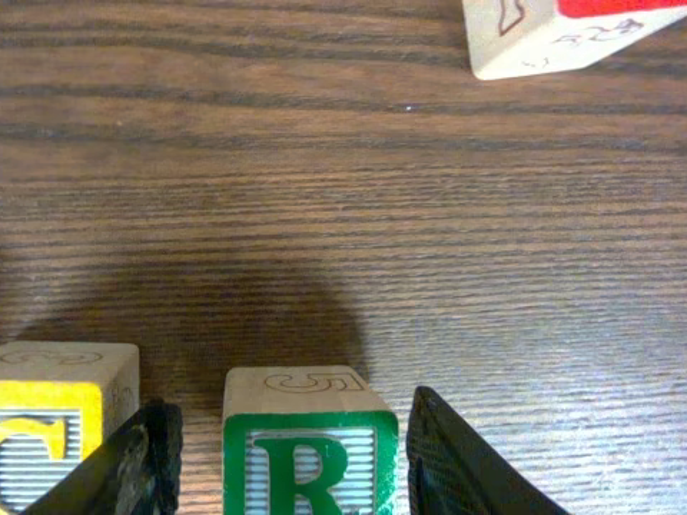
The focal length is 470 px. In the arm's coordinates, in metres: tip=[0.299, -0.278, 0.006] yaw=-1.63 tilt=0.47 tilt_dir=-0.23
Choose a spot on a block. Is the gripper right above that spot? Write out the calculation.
Block: pixel (311, 427)
Where the gripper would land: (273, 422)
Offset right in the image ≈ 0.005 m
Offset up in the image ≈ 0.004 m
Image right, in the arm's axes = (cos(yaw), sin(yaw)) = (cos(-1.63), sin(-1.63)) = (-0.059, -0.998)
Image up, in the arm's axes = (-sin(yaw), cos(yaw)) = (0.998, -0.059)
Move = offset right * image right + offset up * image up = 0.005 * (-0.059, -0.998) + 0.004 * (0.998, -0.059) = (0.004, -0.005) m
New position = tip + move = (0.299, -0.278) + (0.004, -0.005) = (0.303, -0.283) m
Length of the move = sqrt(0.004^2 + (-0.005)^2) = 0.006 m
Lined up (within 0.02 m)? 0.006 < 0.02, so yes
